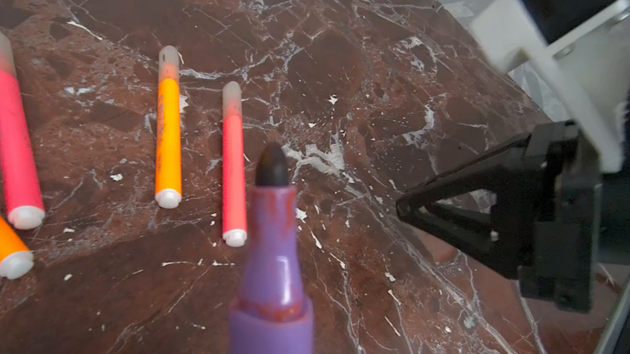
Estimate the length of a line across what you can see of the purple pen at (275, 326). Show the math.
Physical size ≈ 1.4 cm
Endpoints: (228, 326), (312, 326)
Apparent size = 312 - 228 = 84 px
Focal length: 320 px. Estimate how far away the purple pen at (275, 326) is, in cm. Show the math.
Depth = focal length × physical size / apparent size = 320 × 1.4 / 84 = 5.3 cm
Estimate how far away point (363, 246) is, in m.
0.249
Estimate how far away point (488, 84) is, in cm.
48.2
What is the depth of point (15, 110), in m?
0.187
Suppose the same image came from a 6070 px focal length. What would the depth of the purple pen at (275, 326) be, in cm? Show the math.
Depth = focal length × physical size / apparent size = 6070 × 1.4 / 84 = 101.2 cm
